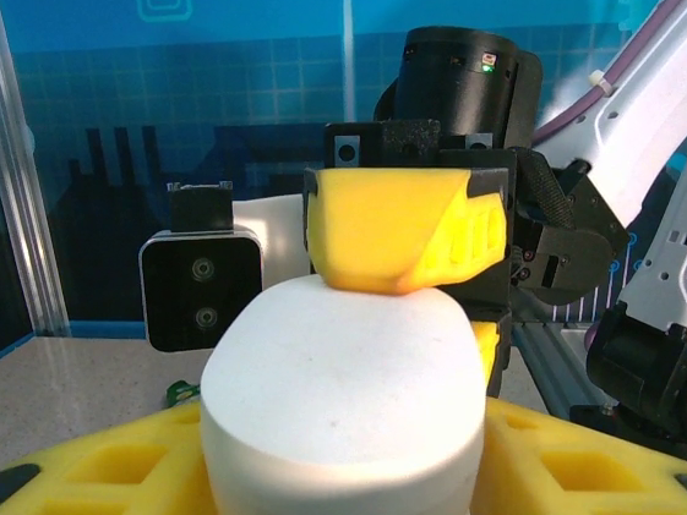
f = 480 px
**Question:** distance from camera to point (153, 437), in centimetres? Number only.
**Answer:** 6.9

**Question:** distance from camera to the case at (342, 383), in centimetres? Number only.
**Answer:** 6.2

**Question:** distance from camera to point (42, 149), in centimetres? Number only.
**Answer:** 70.4

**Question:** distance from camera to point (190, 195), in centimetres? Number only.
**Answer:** 17.0

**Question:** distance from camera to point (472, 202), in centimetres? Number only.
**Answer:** 10.5

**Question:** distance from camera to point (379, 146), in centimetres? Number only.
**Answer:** 16.2

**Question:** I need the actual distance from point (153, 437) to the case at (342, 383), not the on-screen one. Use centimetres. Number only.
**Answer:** 3.0

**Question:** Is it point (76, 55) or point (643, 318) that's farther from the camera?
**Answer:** point (76, 55)

